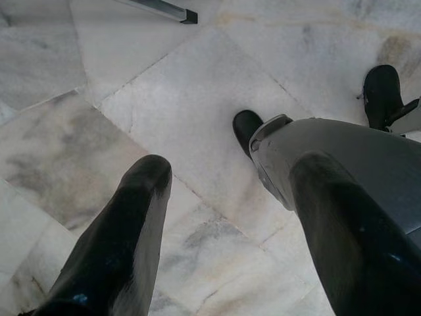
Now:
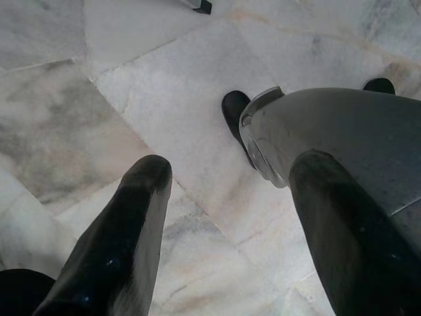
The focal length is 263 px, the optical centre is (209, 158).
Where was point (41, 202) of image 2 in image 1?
[68, 228]
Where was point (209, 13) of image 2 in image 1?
[196, 22]
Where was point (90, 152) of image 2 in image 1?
[105, 174]
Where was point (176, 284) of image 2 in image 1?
[207, 290]
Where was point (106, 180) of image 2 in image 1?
hidden
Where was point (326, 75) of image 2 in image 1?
[323, 61]
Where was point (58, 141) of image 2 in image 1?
[75, 169]
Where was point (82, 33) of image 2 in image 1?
[80, 64]
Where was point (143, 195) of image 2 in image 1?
on the gripper
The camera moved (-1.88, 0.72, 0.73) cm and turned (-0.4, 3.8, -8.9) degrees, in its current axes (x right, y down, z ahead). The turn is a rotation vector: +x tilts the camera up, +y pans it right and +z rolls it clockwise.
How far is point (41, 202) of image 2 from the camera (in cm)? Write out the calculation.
Match in image 1: (68, 228)
Lens distortion: small
With the camera's turn undone = (68, 228) rotated by (0.4, -3.8, 8.9) degrees = (35, 204)
Parallax in x = 35 - 41 = -6 px, too small to triangulate
Depth by eye ≈ 62.2 cm
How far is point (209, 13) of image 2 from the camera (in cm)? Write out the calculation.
Match in image 1: (196, 22)
Lens distortion: small
With the camera's turn undone = (196, 22) rotated by (0.4, -3.8, 8.9) degrees = (200, 18)
Parallax in x = 200 - 209 = -9 px, too small to triangulate
Depth by eye ≈ 53.1 cm
